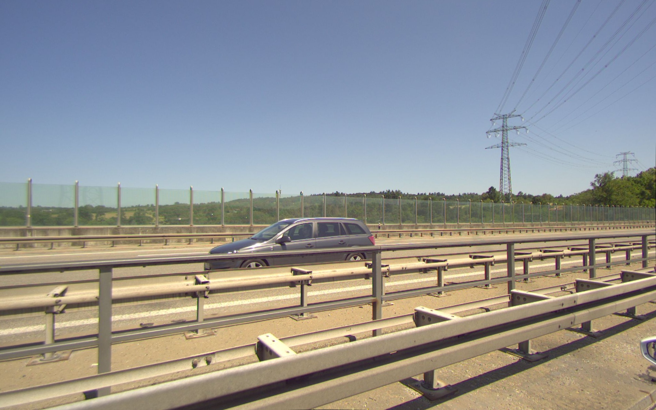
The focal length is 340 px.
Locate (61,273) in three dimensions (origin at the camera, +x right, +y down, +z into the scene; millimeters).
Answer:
(-7291, 1720, 9109)

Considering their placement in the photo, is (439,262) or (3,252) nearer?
(439,262)

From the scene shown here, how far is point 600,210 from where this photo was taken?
52.9 meters

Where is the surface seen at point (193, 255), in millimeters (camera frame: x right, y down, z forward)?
(-5478, 1861, 13463)

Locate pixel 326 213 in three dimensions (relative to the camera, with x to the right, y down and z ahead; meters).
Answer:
(-0.36, 0.43, 27.02)

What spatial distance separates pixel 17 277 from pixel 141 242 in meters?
11.4

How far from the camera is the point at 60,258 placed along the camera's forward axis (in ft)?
42.9

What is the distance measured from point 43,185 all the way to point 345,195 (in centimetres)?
1948

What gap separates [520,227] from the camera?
4099cm

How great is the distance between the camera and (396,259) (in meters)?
5.89

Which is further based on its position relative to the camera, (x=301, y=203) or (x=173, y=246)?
(x=301, y=203)

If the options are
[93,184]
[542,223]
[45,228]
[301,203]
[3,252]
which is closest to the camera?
[3,252]

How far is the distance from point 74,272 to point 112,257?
3.85m

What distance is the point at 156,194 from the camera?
2084 cm

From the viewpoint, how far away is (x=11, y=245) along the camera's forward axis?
681 inches

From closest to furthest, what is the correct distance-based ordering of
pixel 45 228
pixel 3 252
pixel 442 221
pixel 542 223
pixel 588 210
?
pixel 3 252
pixel 45 228
pixel 442 221
pixel 542 223
pixel 588 210

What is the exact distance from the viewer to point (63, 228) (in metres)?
18.4

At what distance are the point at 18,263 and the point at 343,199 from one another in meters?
20.4

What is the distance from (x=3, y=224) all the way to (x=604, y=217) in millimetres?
70892

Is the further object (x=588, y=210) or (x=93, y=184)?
(x=588, y=210)

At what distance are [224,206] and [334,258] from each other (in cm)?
1635

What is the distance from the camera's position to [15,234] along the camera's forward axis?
16494 mm

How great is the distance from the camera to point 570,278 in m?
7.14
